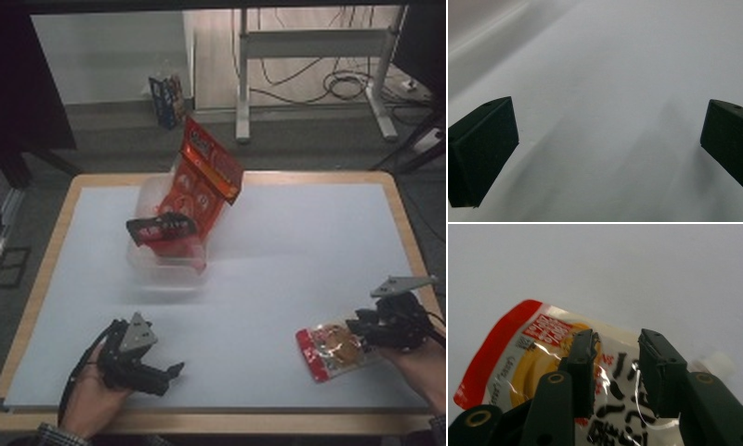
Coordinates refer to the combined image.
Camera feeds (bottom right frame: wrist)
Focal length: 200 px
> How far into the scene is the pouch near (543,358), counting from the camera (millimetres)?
133 millimetres
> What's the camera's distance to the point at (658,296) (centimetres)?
16 centimetres
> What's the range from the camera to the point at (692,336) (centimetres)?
15 centimetres
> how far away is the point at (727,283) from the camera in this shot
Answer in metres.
0.16 metres
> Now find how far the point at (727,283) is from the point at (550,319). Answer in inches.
6 inches
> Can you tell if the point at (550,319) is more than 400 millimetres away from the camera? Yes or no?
no
